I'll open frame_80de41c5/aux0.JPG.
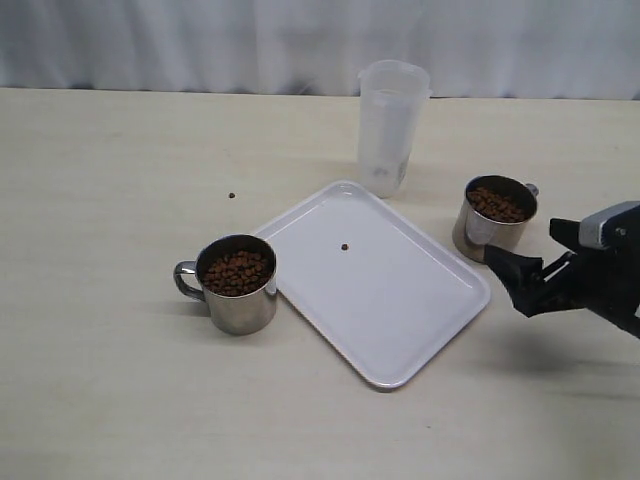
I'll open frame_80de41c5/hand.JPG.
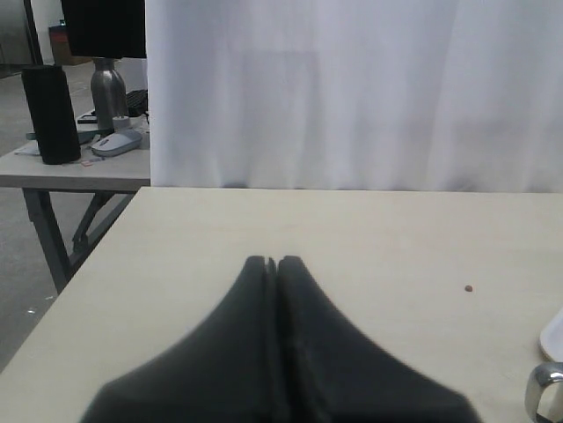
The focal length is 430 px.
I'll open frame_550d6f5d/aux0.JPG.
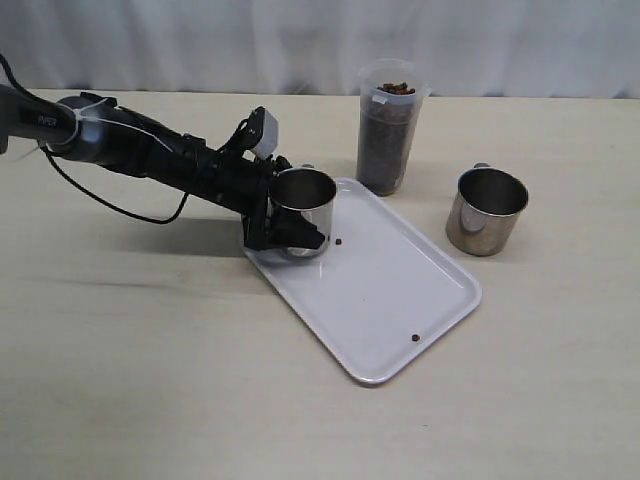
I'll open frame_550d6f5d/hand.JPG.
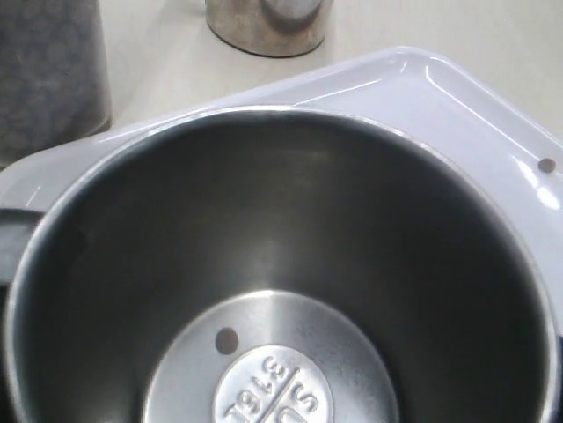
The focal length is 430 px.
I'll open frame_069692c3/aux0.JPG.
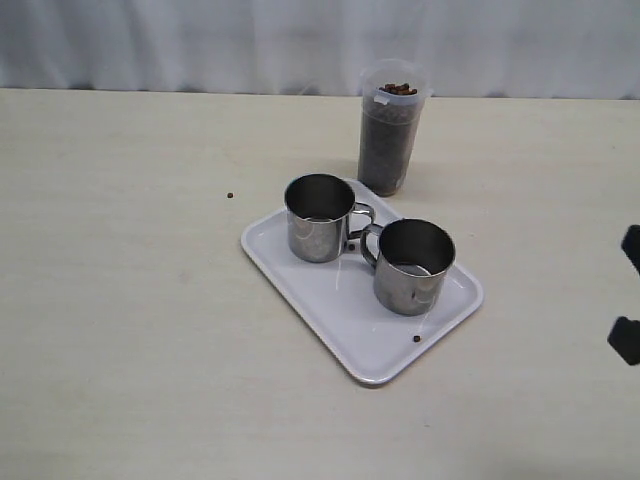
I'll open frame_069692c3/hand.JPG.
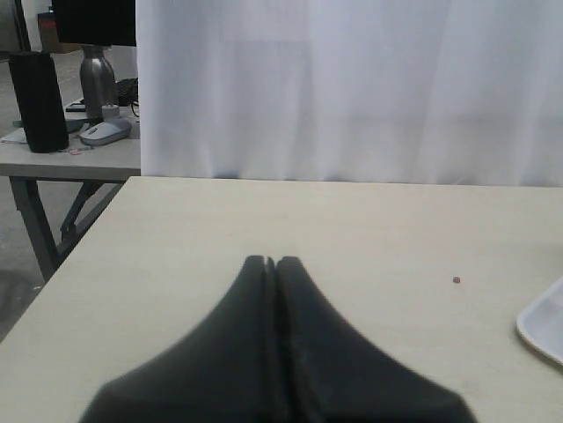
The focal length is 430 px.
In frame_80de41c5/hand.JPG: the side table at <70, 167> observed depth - 34 inches.
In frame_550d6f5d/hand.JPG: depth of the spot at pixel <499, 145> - 9 inches.
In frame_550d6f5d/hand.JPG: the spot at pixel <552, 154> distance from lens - 9 inches.
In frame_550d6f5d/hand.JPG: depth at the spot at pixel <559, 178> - 9 inches.
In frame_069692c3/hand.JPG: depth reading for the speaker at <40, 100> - 33 inches.
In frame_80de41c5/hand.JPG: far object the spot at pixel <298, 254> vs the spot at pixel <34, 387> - The spot at pixel <298, 254>.
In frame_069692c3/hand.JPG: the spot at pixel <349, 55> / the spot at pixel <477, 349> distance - 16 inches.
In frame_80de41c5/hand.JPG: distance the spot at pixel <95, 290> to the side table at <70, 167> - 18 inches.
